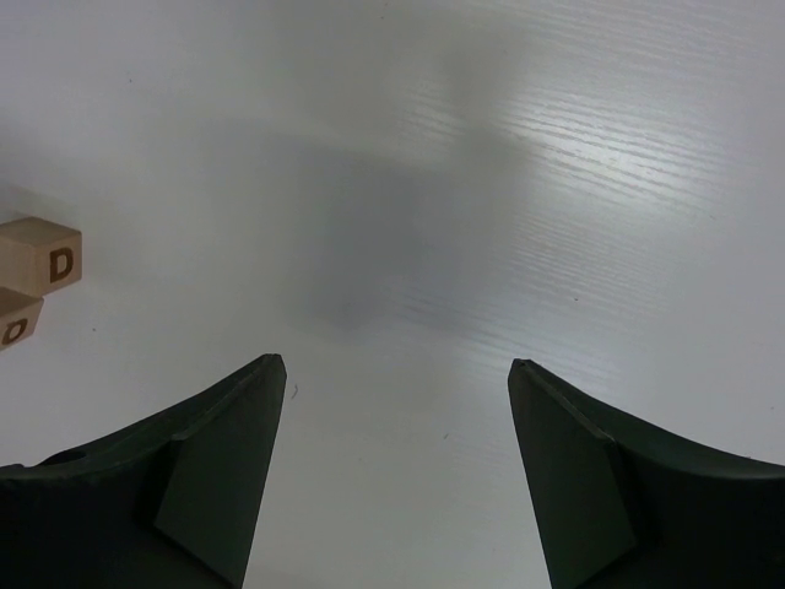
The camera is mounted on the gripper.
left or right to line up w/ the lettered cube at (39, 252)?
left
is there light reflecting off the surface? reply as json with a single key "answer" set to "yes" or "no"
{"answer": "yes"}
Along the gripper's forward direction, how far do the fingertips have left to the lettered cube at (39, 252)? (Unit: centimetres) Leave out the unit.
9.4
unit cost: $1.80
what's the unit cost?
the unit cost is $1.80.
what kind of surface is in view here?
a pale, slightly shiny tabletop
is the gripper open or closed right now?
it's open
